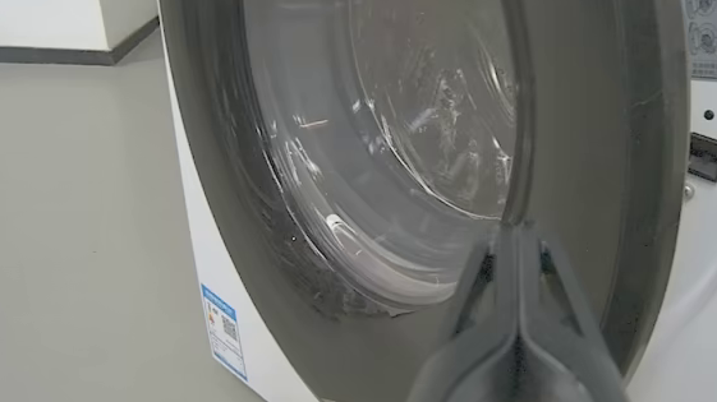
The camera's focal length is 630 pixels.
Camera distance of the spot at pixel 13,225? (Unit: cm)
Along the camera's viewing axis, the spot at pixel 13,225 is 111.4cm out.
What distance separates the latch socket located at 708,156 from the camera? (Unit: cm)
The depth of the latch socket located at 708,156 is 28.8cm.
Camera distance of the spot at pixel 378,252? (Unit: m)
Measured from the camera, the spot at pixel 378,252 is 0.486m away.
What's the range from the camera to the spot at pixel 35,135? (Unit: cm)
The distance from the camera to the spot at pixel 35,135 is 141.8cm.
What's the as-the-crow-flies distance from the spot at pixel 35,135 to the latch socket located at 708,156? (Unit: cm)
The straight-line distance between the spot at pixel 35,135 and the latch socket located at 708,156 is 140.3cm.
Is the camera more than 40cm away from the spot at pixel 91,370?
yes
